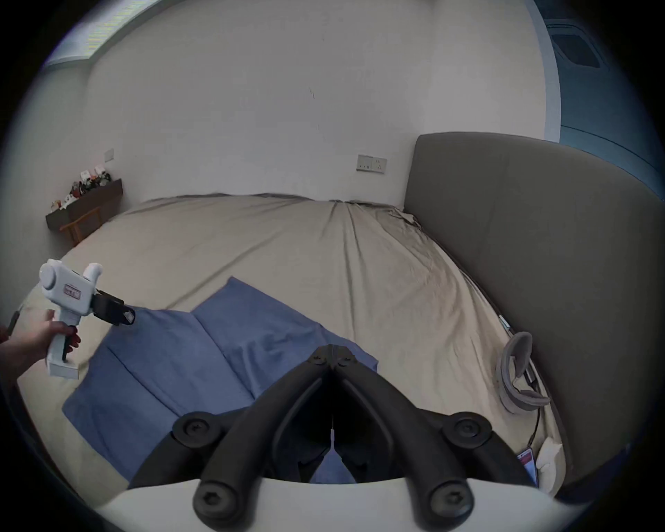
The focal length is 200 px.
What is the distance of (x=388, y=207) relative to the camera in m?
1.16

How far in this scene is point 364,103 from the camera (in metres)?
0.86

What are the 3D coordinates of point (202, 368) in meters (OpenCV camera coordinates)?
(-0.214, 0.167, 0.250)

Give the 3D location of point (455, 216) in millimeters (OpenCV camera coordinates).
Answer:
(476, -192, 648)

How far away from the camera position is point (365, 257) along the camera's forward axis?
0.61m

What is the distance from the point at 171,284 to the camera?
0.40 m

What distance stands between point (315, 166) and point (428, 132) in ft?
2.39

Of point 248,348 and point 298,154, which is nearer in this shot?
point 248,348

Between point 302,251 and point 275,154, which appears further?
point 275,154

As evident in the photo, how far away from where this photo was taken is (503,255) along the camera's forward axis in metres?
0.42

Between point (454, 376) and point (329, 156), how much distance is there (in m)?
1.16

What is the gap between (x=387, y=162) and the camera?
41.74 inches

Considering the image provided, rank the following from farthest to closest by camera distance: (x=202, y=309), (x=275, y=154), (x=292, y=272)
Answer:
(x=275, y=154)
(x=292, y=272)
(x=202, y=309)

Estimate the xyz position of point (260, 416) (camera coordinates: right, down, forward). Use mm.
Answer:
(-24, 51, 51)

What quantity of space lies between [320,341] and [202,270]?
14.76 inches

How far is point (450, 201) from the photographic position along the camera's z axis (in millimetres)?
676

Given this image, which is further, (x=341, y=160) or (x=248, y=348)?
(x=341, y=160)

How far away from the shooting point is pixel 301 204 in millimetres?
1041

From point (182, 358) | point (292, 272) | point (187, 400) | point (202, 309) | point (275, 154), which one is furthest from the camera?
point (275, 154)

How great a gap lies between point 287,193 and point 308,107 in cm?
54.5

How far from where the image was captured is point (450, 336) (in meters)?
0.36

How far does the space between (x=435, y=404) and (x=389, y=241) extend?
584 mm

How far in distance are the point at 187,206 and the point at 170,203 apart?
227 millimetres
